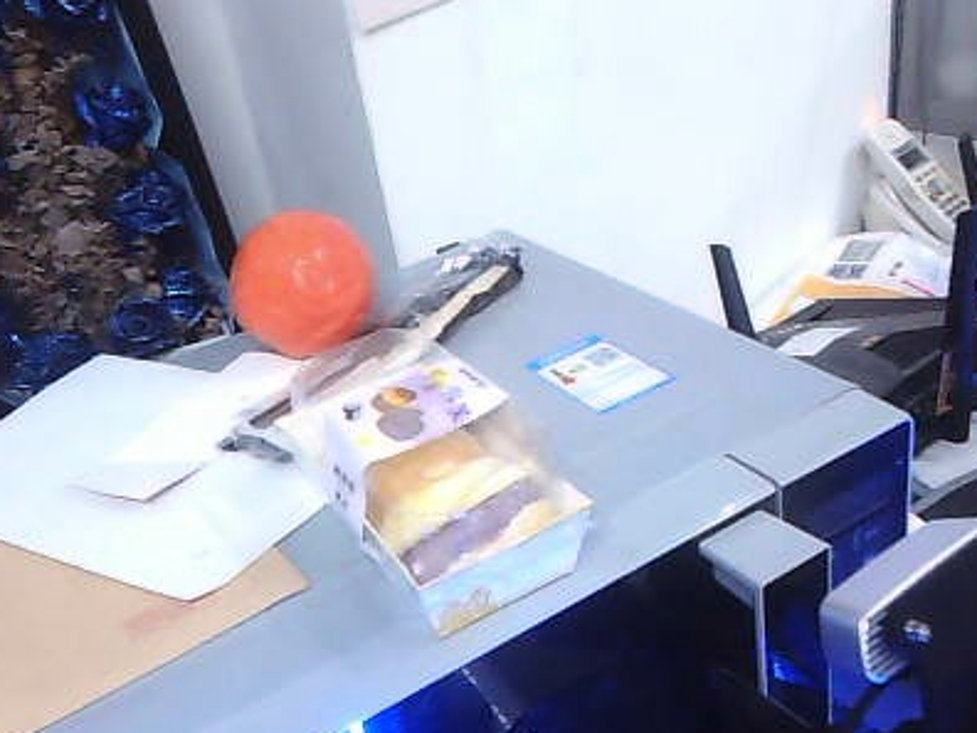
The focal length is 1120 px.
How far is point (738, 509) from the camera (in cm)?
44.4
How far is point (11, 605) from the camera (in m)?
0.46
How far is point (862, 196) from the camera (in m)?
1.16
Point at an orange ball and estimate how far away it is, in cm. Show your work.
Location: (302, 280)
Endpoints: (234, 315), (368, 251)
Apparent span = sqrt((368 - 234)**2 + (315 - 251)**2) = 148 px
Actual span ~ 7.8 cm
Distance = focal length * actual span / apparent span = 1120 * 7.8 / 148 = 59.0 cm
